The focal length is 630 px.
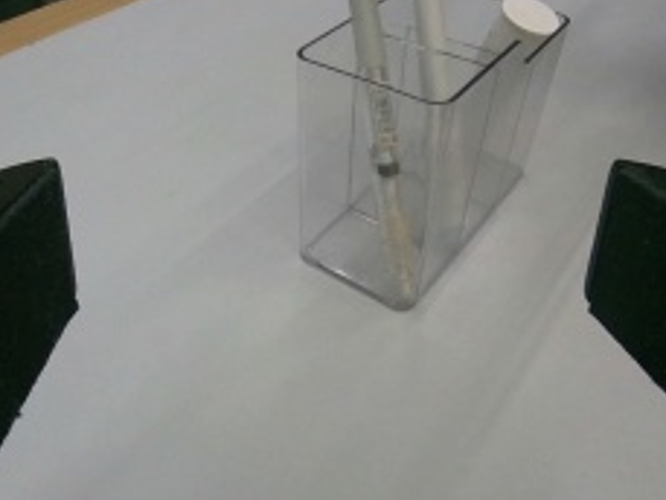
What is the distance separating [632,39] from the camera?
461mm

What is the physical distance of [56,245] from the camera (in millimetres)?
93

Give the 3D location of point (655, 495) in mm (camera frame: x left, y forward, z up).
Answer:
(-105, 219, -80)

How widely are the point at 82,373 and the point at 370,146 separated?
0.143 m

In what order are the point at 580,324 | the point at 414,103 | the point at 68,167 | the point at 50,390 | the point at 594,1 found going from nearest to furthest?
the point at 414,103 < the point at 50,390 < the point at 580,324 < the point at 68,167 < the point at 594,1

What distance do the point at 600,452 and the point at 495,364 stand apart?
46 mm

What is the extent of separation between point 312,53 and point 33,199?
16.4cm

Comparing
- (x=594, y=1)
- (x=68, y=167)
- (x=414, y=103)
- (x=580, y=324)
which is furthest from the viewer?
(x=594, y=1)

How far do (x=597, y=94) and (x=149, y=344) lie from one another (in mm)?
315

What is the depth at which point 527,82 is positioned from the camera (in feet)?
0.871

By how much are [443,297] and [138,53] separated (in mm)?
293

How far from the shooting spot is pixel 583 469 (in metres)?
0.225

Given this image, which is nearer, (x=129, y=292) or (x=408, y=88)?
(x=408, y=88)

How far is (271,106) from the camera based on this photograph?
1.285 feet

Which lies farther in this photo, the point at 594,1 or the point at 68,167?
the point at 594,1

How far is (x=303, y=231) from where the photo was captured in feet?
0.915

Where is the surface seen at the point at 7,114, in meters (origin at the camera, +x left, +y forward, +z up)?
(0.205, 0.378, 0.085)

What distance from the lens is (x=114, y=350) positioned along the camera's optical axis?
0.253m

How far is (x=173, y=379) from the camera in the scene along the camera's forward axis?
9.62 inches

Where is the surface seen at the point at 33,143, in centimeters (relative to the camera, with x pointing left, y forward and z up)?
(17.7, 35.7, 6.3)

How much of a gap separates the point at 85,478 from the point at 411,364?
127 millimetres

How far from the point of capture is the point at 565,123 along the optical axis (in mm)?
382

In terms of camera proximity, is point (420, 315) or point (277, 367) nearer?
point (277, 367)
